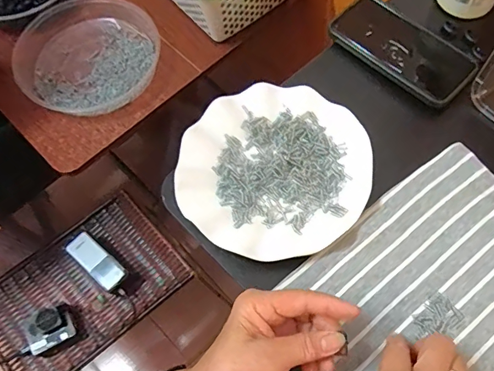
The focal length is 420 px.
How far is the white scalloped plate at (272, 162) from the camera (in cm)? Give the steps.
Opposite edges: (173, 174), (373, 174)
Real size ~ 19.6 cm
Apparent size = 373 - 173 = 200 px
Distance = focal length * real size / apparent size = 420 * 19.6 / 200 = 41.2 cm
